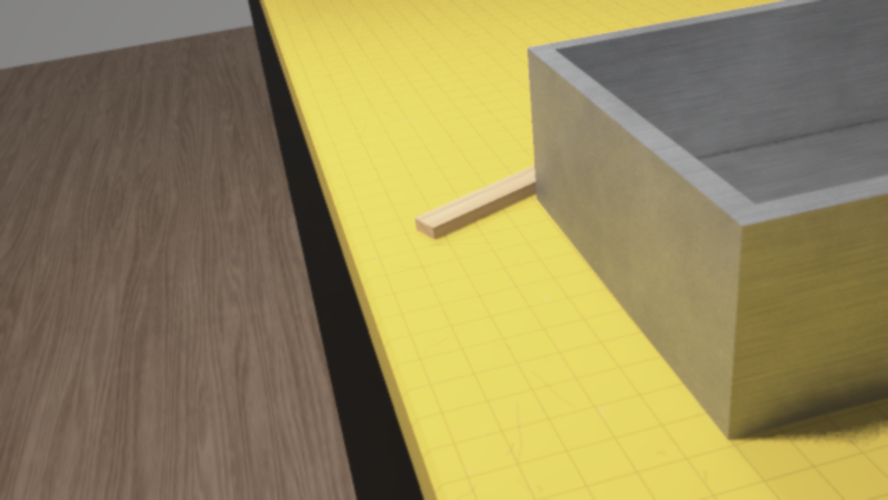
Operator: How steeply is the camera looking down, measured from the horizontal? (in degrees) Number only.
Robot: 30
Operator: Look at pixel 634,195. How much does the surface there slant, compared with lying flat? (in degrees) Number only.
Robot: 90
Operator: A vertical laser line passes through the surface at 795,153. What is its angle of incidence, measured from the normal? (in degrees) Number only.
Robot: 0
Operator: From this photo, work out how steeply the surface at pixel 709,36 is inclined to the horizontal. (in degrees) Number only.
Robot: 90
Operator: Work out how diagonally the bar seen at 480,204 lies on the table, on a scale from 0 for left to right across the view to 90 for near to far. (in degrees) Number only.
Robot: 37
